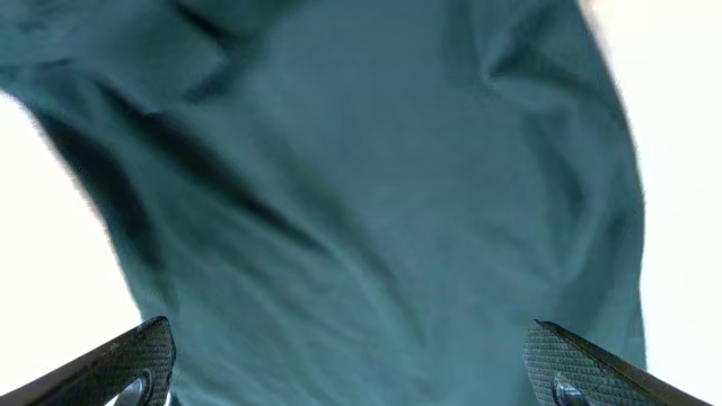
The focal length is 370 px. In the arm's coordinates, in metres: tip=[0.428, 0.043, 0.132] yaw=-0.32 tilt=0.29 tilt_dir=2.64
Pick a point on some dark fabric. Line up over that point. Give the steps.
Dark fabric: pixel (375, 152)
Spot straight below the gripper: (425, 177)
Offset right in the image ≈ -0.032 m
Offset up in the image ≈ 0.013 m
Image right, in the arm's axes = (cos(yaw), sin(yaw)) = (cos(-0.32), sin(-0.32)) = (0.949, -0.315)
Image up, in the arm's axes = (-sin(yaw), cos(yaw)) = (0.315, 0.949)
Move = offset right * image right + offset up * image up = -0.032 * (0.949, -0.315) + 0.013 * (0.315, 0.949) = (-0.026, 0.022) m
Target = tip + move = (0.428, 0.043) + (-0.026, 0.022) = (0.402, 0.065) m
Length of the move = sqrt((-0.026)^2 + 0.022^2) = 0.034 m
Lined up already (within 0.02 m)? 0.034 >= 0.02, so no
